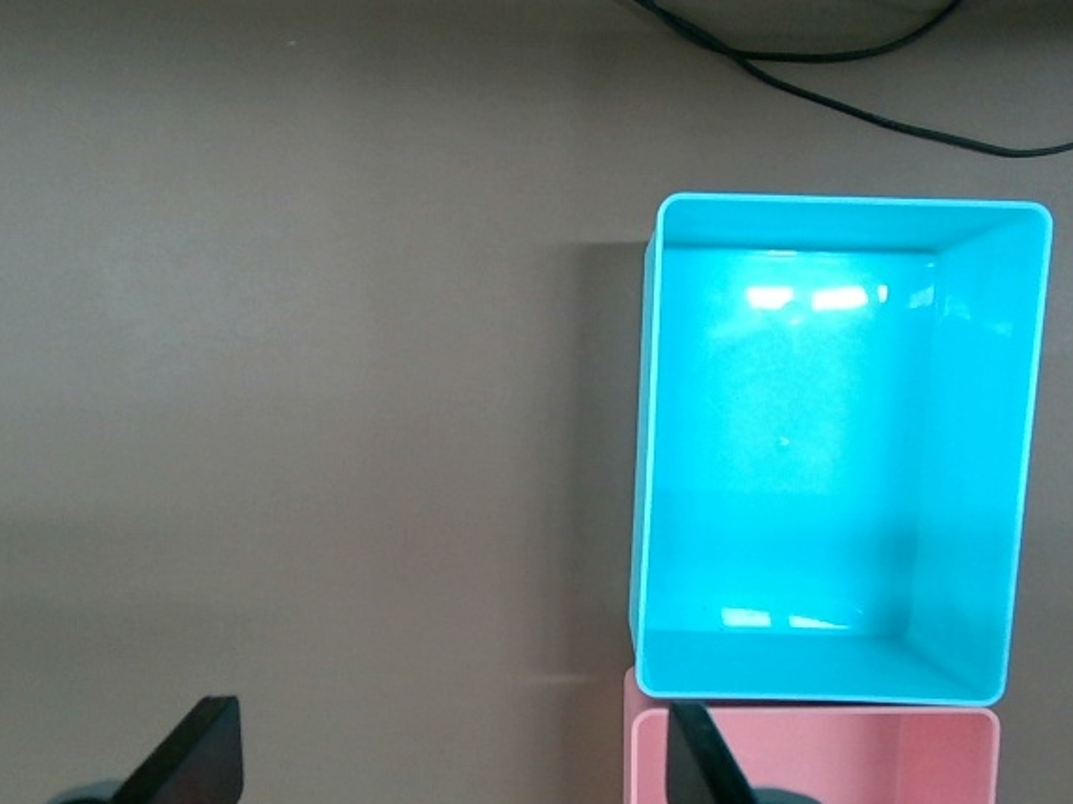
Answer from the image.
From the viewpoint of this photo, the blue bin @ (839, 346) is 55.2 centimetres away.
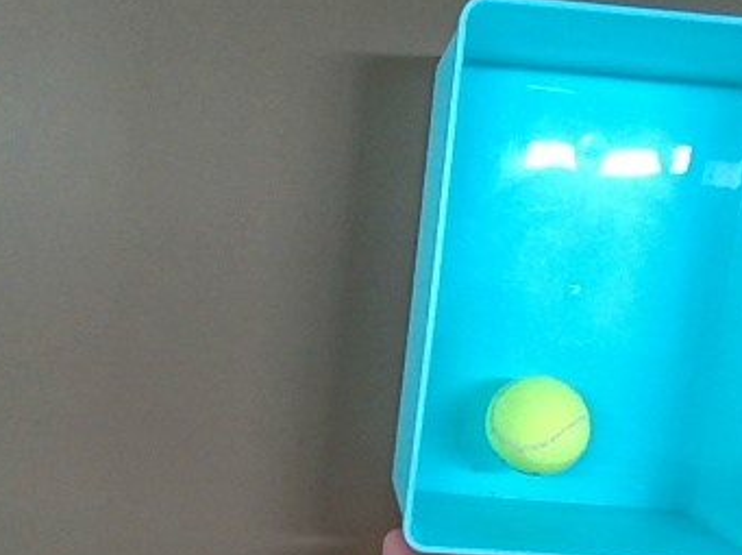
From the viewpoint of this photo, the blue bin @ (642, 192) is 58.0 centimetres away.
